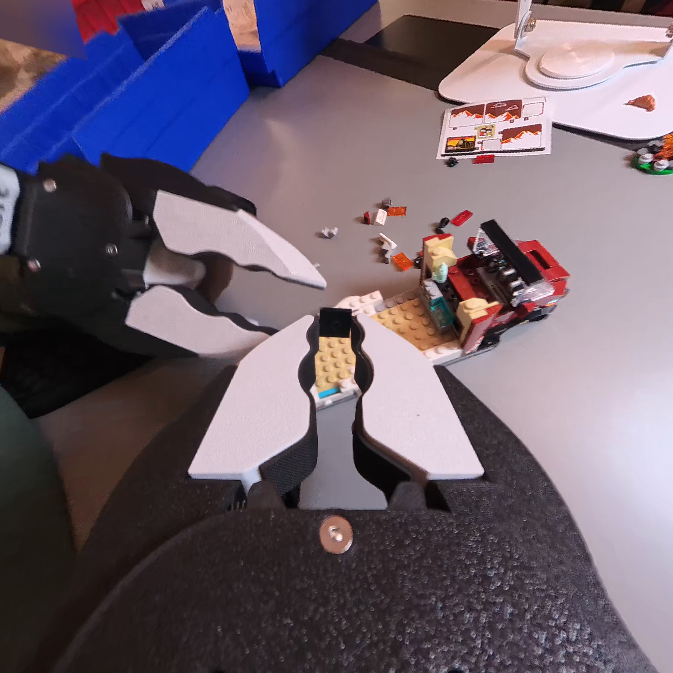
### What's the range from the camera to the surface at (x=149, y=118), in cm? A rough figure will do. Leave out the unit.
32

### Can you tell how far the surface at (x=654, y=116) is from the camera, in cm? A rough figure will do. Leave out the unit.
24

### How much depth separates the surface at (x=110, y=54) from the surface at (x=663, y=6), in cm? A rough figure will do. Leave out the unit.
59

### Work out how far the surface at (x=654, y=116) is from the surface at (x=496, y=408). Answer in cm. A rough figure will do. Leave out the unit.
30

